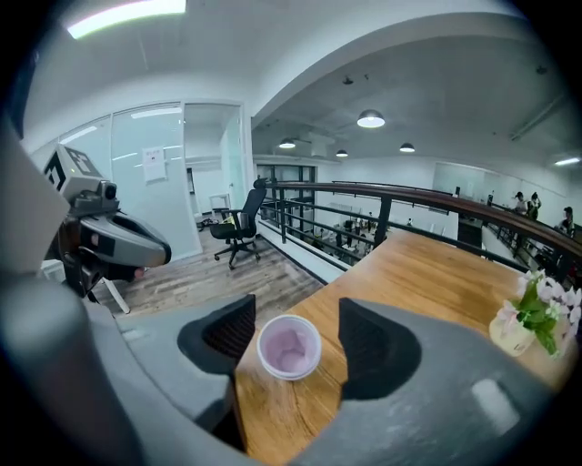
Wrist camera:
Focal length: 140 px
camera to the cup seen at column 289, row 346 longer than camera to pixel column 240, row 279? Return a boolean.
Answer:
False
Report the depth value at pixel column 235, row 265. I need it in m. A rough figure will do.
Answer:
Estimated at 1.8 meters.
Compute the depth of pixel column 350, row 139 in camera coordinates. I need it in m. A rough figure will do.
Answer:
Approximately 5.0 meters.
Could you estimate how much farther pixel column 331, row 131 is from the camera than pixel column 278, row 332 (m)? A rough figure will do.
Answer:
Around 4.6 meters, I think.
